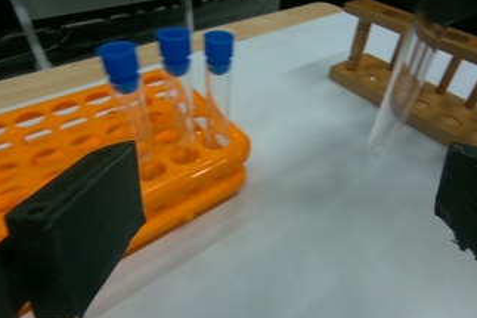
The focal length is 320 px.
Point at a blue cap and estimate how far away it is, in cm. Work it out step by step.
Position in the image: (118, 52)
Edges: (114, 42), (123, 93)
Size in pixels = √((123 - 114)² + (93 - 42)²) = 52 px
True size ≈ 2.3 cm
Distance from the camera = focal length · true size / size in pixels = 320 · 2.3 / 52 = 14.2 cm
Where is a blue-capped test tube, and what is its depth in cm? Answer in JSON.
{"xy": [217, 37], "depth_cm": 16.6}
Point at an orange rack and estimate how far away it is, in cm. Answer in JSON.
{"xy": [11, 150], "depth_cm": 19.3}
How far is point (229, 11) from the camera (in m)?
2.23
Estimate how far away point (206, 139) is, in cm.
20.4
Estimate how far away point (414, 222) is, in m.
0.23
